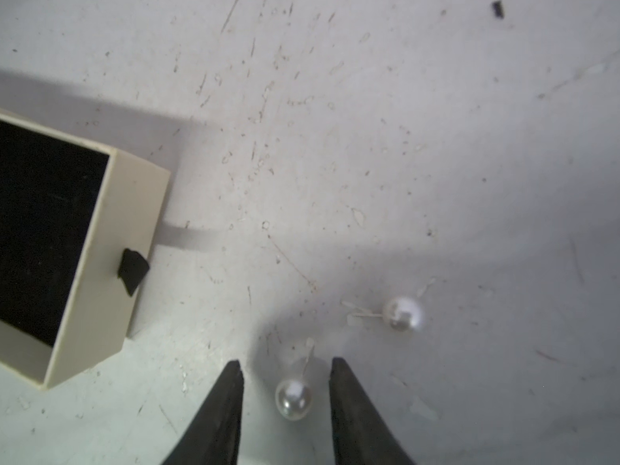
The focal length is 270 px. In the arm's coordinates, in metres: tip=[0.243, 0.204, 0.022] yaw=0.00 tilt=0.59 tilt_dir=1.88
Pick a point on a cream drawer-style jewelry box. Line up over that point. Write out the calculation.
Cream drawer-style jewelry box: pixel (33, 205)
Spot straight below the gripper: (289, 363)
Offset right in the picture ≈ -0.100 m
Offset up in the picture ≈ 0.057 m
Picture right, in the arm's axes = (cos(yaw), sin(yaw)) = (cos(0.00), sin(0.00)) = (1.000, 0.000)
Picture up, in the arm's axes = (-sin(yaw), cos(yaw)) = (0.000, 1.000)
Move = offset right × picture right + offset up × picture up = -0.100 × (1.000, 0.000) + 0.057 × (0.000, 1.000) = (-0.100, 0.057) m
New position = tip + move = (0.243, 0.204) + (-0.100, 0.057) = (0.143, 0.261) m
Distance to move = √((-0.100)² + 0.057²) = 0.115 m
Lined up before the move (within 0.02 m)? 0.115 ≥ 0.02, so no
